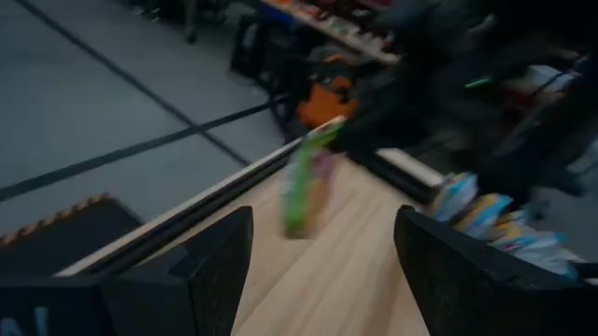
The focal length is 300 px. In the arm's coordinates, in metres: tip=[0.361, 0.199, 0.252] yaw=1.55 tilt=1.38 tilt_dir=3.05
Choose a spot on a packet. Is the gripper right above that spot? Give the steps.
Packet: at (306, 182)
Spot straight below the gripper: below the image
Gap right in the image ≈ 0.019 m
Gap up in the image ≈ 0.137 m
Image right, in the arm's axes = (cos(yaw), sin(yaw)) = (cos(1.55), sin(1.55)) = (0.021, 1.000)
Image up, in the arm's axes = (-sin(yaw), cos(yaw)) = (-1.000, 0.021)
Move = gap right · image right + gap up · image up = 0.019 · (0.021, 1.000) + 0.137 · (-1.000, 0.021) = (-0.137, 0.022) m
New position = tip + move = (0.361, 0.199) + (-0.137, 0.022) = (0.224, 0.221) m
Length of the move = √((-0.137)² + 0.022²) = 0.139 m
Lined up (within 0.02 m)? 0.139 ≥ 0.02, so no
